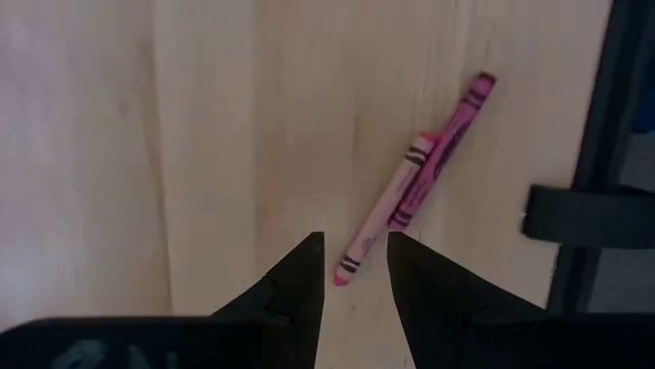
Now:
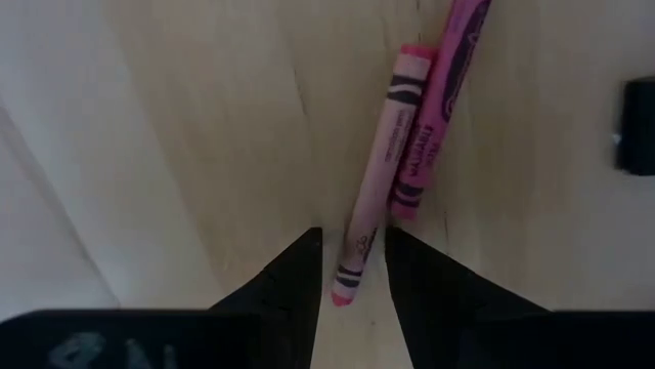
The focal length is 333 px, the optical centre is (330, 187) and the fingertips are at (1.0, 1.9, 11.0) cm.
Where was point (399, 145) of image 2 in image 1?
[405, 186]
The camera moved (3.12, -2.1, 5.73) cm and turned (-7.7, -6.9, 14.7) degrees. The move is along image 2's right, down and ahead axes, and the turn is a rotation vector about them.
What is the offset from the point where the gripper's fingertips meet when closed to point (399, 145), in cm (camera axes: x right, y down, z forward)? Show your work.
Same point in image 1: (405, 186)
Lens distortion: small
With the camera's turn undone = (405, 186) rotated by (7.7, 6.9, -14.7) degrees = (441, 115)
Shift in x = 441 - 399 = 42 px
Pixels from centre = 441 - 330 = 111 px
Depth = (focal length * move right - pixels from centre * move ahead) / shift = (333 * 3.12 - 111 * 5.73) / 42 = (1038.96 - 636.03) / 42 = 402.93 / 42 = 9.6 cm
Right of the camera = (x - centre x) * depth / focal length = (399 - 330) * 9.6 / 333 = 2.0 cm
Down from the camera = (y - centre y) * depth / focal length = (145 - 187) * 9.6 / 333 = -1.2 cm
Offset = (right, down, depth) - fingertips = (2.0, -1.2, 9.6) - (1.0, 1.9, 11.0) = (1.0, -3.1, -1.4) cm
Between the fingers? no
